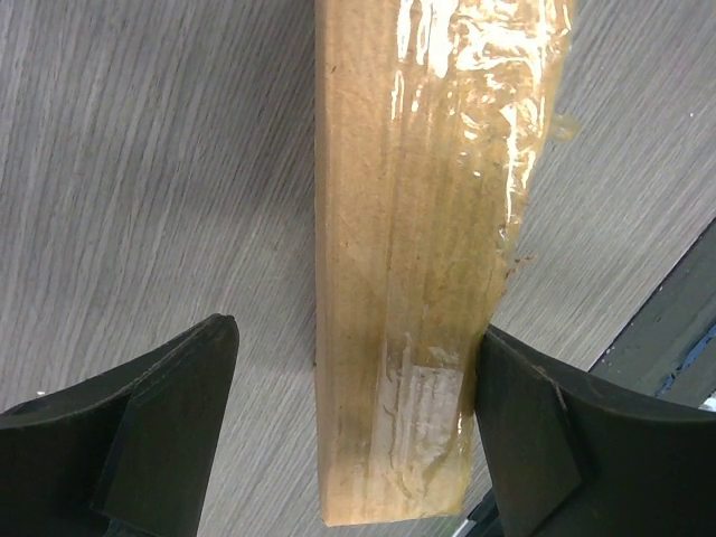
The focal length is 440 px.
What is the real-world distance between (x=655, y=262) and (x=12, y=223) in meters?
0.32

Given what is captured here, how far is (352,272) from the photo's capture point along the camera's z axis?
11.4 cm

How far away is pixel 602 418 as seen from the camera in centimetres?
7.0

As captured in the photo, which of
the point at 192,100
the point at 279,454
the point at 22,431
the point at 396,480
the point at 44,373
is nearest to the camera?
the point at 22,431

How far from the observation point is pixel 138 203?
185mm

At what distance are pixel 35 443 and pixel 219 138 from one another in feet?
0.46

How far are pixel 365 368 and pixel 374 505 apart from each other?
0.191ft

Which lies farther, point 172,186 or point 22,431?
point 172,186

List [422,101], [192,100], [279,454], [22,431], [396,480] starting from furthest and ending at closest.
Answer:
[279,454] > [192,100] > [396,480] > [422,101] > [22,431]

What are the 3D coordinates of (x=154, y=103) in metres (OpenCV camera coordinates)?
(-0.079, -0.065, 0.170)

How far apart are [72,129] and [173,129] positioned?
0.124ft

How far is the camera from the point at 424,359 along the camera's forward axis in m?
0.13

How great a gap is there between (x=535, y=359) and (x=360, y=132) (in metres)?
0.07

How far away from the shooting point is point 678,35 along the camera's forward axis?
7.62 inches

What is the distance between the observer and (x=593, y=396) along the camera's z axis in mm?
78

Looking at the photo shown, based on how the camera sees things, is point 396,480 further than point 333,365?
Yes

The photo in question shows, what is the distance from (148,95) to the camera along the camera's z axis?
0.551 feet

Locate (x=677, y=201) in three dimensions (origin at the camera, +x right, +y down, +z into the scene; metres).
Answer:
(0.171, -0.037, 0.233)

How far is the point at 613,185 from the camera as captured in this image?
22.1cm

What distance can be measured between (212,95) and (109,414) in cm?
13.2

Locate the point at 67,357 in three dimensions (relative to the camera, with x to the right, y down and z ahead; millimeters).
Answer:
(-141, 42, 210)

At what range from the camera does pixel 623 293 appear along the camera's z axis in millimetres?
254

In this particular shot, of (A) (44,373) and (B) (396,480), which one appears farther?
(A) (44,373)
